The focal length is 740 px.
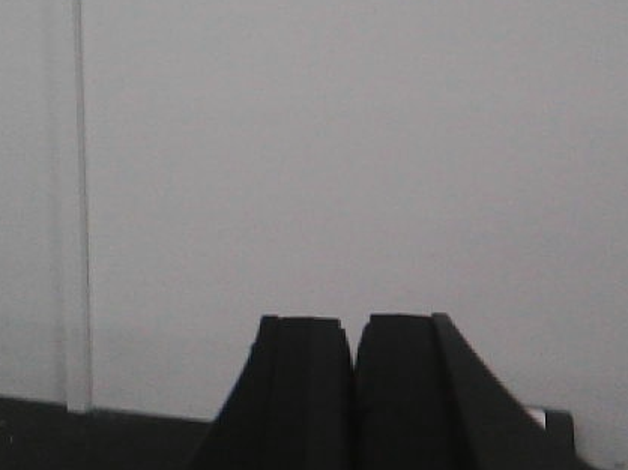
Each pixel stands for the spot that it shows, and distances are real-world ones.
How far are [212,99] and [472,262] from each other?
338mm

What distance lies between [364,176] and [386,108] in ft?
0.258

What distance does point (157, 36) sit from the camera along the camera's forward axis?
0.818 meters

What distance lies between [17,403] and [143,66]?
453 mm

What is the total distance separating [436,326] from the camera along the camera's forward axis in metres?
0.111

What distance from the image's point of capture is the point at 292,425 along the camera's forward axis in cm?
8.7

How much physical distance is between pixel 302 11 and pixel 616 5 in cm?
31.9

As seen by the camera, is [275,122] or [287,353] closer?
[287,353]

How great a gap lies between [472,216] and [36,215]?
51.0 centimetres

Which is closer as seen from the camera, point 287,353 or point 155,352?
point 287,353

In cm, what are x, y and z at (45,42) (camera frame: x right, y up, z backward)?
(-30.2, 21.8, -84.4)

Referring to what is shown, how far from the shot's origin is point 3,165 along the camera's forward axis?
0.894 meters

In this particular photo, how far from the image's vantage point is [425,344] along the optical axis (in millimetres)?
105

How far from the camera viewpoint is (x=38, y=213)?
35.50 inches

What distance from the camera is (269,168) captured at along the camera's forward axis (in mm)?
830

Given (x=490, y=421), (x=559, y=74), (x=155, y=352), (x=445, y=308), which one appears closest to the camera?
(x=490, y=421)

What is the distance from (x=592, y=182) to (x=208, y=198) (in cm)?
42.1

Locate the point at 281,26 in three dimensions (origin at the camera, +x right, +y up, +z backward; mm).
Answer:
(-35, 224, -786)

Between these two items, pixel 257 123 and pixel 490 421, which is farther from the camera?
pixel 257 123

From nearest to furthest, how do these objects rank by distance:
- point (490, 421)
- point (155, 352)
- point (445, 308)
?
point (490, 421)
point (445, 308)
point (155, 352)

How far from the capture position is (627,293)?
78.3cm

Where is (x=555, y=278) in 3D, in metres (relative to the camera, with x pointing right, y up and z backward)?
(0.259, -0.047, -0.794)

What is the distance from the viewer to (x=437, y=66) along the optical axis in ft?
2.501
